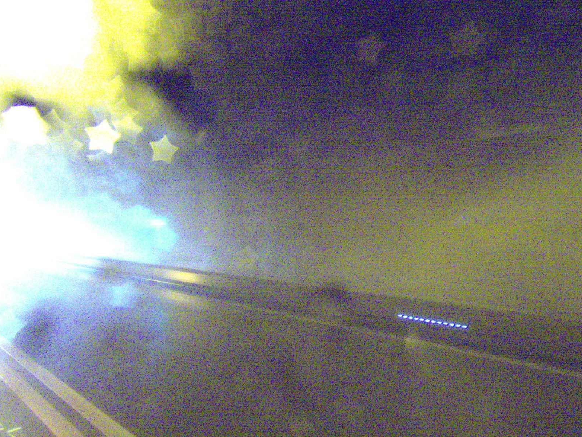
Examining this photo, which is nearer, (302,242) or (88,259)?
(302,242)

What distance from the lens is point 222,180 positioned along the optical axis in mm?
9423

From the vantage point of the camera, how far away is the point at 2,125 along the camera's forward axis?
12.6 meters

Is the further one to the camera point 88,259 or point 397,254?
point 88,259

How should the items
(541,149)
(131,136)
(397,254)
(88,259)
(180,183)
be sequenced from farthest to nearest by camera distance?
1. (88,259)
2. (131,136)
3. (180,183)
4. (397,254)
5. (541,149)

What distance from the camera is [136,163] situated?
11.9 m

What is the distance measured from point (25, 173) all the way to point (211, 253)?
52.1ft

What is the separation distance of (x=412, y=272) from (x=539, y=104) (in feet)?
9.82

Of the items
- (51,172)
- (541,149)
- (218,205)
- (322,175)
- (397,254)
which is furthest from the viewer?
(51,172)

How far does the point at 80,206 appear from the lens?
15377mm

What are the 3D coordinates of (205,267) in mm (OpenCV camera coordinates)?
(-2298, 1286, 9622)

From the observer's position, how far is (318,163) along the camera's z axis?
7517 mm

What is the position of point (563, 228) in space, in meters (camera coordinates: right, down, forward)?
(3.67, 0.13, 5.10)

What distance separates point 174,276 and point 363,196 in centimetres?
647

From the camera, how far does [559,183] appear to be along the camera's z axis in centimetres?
514

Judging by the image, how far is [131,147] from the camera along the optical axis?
11780mm

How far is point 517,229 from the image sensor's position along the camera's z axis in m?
5.43

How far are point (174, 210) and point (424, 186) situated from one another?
743 centimetres

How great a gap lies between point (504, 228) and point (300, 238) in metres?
3.76

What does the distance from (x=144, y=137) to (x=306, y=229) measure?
658 cm

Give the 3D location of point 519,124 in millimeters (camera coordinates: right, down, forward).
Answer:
(3266, -1305, 5381)

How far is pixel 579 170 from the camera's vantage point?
5.03 m

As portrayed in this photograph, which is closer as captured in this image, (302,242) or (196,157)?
(302,242)
